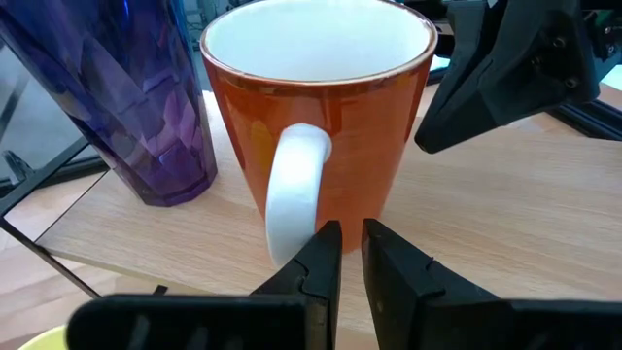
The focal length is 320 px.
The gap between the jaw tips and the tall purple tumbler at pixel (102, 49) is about 13.0 cm.
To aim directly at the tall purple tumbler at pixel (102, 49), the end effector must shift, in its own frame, up.
